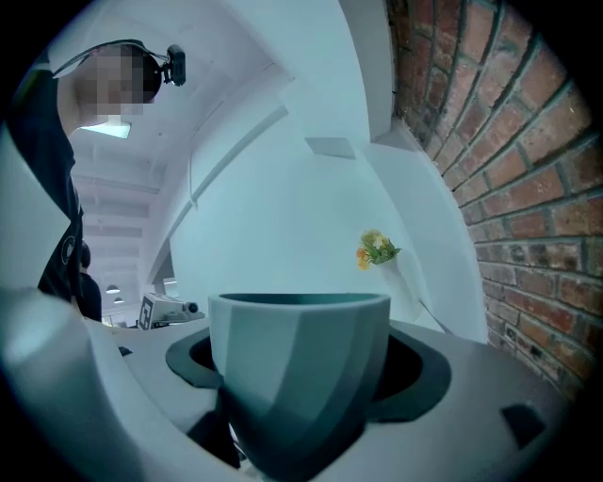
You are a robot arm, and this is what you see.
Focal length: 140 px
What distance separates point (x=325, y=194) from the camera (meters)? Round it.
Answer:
It's 0.68 meters away.
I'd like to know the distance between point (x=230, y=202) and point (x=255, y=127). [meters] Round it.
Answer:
About 0.60 meters, straight-line.
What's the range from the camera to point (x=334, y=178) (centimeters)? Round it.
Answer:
Its depth is about 66 centimeters.
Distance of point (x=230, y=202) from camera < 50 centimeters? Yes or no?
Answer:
No
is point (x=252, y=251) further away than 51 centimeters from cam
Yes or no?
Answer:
Yes
